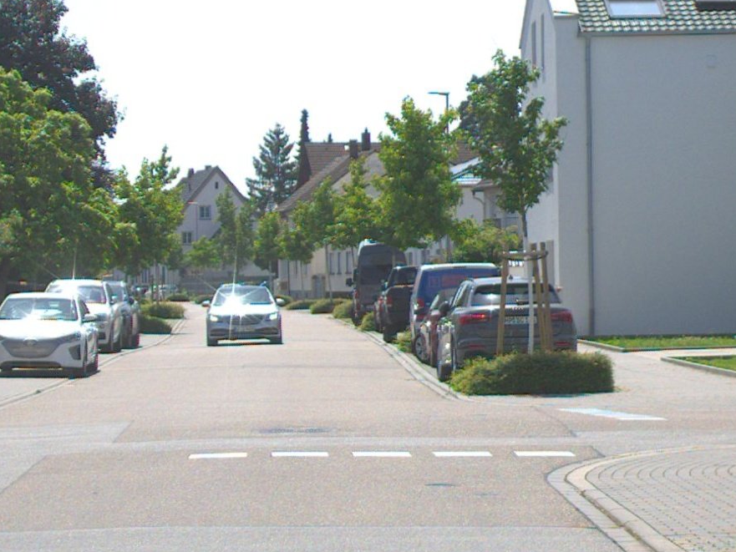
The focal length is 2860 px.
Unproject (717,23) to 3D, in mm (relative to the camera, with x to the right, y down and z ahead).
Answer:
(8347, -5988, 68513)

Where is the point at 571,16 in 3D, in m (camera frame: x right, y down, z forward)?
(5.09, -6.45, 71.73)

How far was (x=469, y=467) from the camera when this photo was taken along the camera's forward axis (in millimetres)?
22658

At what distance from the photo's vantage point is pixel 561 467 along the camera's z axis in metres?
22.7

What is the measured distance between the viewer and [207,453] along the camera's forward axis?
80.3ft

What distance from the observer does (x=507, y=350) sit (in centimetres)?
3845

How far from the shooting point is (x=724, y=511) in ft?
60.7

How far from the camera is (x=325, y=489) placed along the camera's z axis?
2063cm

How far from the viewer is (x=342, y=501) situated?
64.0ft

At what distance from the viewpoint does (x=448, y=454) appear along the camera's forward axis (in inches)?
947

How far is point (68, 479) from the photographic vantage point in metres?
22.2

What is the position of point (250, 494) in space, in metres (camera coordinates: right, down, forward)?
(-0.83, 1.53, 20.14)
